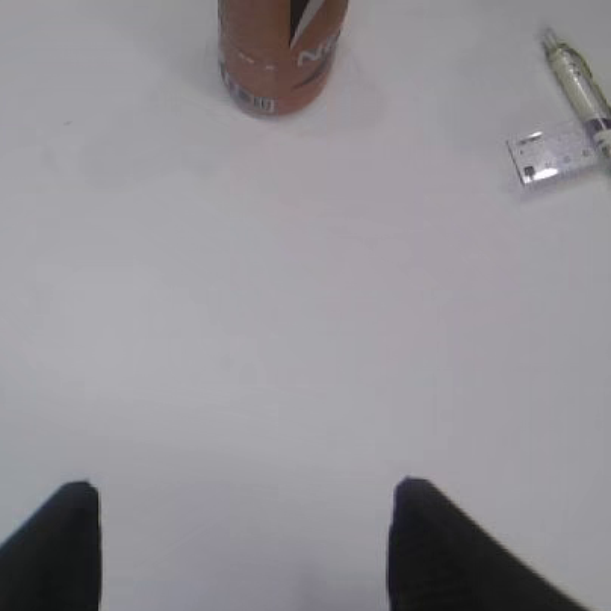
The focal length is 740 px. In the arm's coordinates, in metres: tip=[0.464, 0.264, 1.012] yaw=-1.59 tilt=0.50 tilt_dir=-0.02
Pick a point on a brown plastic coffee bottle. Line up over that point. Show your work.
Brown plastic coffee bottle: at (279, 44)
Spot straight below the gripper: (236, 469)
Offset right in the picture ≈ 0.016 m
Offset up in the picture ≈ 0.179 m
Picture right, in the arm's axes = (cos(yaw), sin(yaw)) = (cos(-1.59), sin(-1.59)) = (-0.019, -1.000)
Picture up, in the arm's axes = (-sin(yaw), cos(yaw)) = (1.000, -0.019)
Move = offset right × picture right + offset up × picture up = 0.016 × (-0.019, -1.000) + 0.179 × (1.000, -0.019) = (0.179, -0.019) m
Goal = tip + move = (0.464, 0.264) + (0.179, -0.019) = (0.643, 0.245) m
Length of the move = √(0.179² + (-0.019)²) = 0.180 m
Lined up before moving (within 0.02 m)? 0.180 ≥ 0.02, so no
